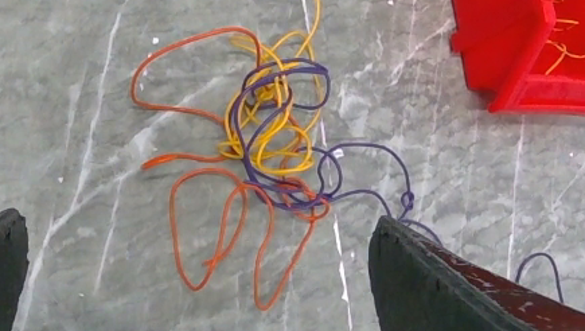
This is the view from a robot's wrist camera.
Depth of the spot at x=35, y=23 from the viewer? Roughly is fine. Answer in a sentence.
The spot at x=35, y=23 sits about 11 inches away.
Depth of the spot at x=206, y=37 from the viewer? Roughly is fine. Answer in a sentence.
The spot at x=206, y=37 sits about 13 inches away.
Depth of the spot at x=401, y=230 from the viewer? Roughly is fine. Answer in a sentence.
The spot at x=401, y=230 sits about 5 inches away.
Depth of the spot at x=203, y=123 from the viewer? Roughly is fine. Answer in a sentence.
The spot at x=203, y=123 sits about 13 inches away.
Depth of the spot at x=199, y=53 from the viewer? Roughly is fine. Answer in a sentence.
The spot at x=199, y=53 sits about 13 inches away.
